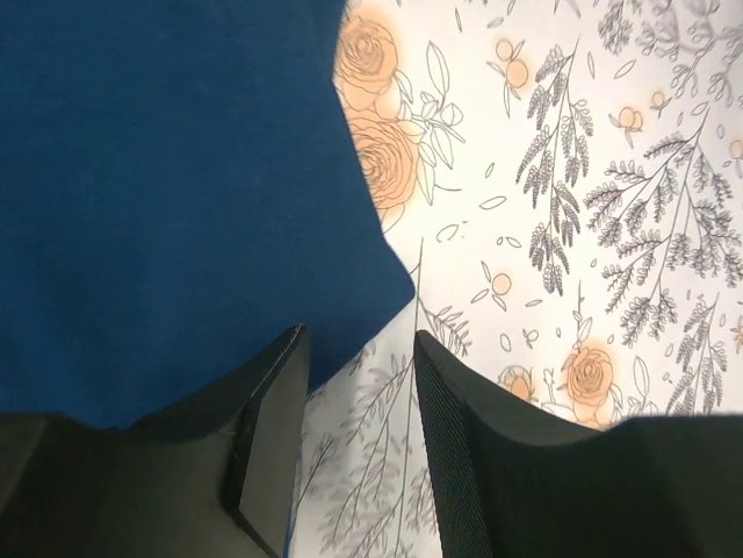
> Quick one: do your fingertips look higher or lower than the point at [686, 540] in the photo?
Higher
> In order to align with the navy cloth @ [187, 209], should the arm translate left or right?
Left
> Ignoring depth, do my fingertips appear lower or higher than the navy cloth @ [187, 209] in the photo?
Lower
